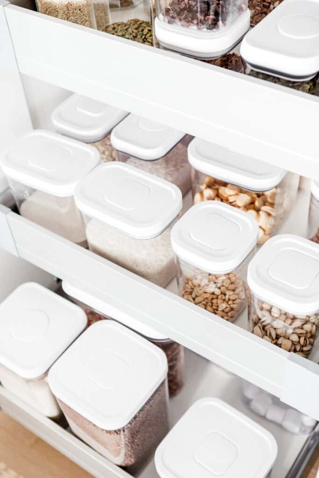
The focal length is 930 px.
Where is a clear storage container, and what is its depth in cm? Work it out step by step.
Location: (113, 392)
Edge pixels: (92, 326), (139, 465)
Size in pixels = √((139 − 92)² + (465 − 326)²) = 147 px
True size ≈ 23.5 cm
Distance = focal length × true size / size in pixels = 930 × 23.5 / 147 = 148.7 cm
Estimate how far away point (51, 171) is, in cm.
144.6
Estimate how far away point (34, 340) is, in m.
1.535
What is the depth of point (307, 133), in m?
1.062
